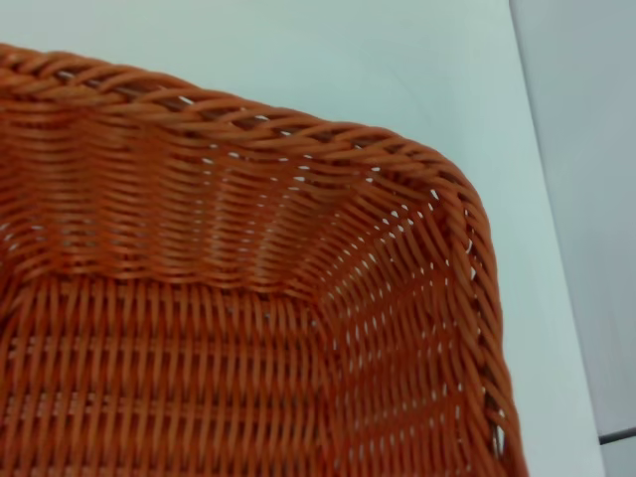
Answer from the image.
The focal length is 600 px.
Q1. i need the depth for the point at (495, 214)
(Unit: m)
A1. 0.342 m.

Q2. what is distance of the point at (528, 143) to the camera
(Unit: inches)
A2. 14.4 in.

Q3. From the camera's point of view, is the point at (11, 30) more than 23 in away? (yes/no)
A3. No.

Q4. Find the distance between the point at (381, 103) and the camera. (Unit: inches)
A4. 13.7 in.

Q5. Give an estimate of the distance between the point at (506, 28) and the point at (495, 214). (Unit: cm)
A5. 14.3 cm.

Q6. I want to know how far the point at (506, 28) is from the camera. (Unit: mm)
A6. 404 mm.

